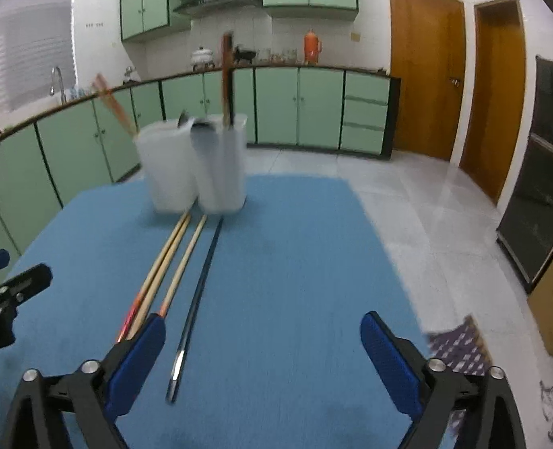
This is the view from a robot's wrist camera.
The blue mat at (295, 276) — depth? Looks like 0.246 m.
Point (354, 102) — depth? Looks like 1.798 m.
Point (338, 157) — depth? Looks like 2.038 m.
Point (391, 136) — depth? Looks like 1.886 m.
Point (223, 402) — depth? Looks like 0.139 m.
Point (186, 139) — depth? Looks like 0.275 m.
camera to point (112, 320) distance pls It's roughly 0.189 m from the lens.
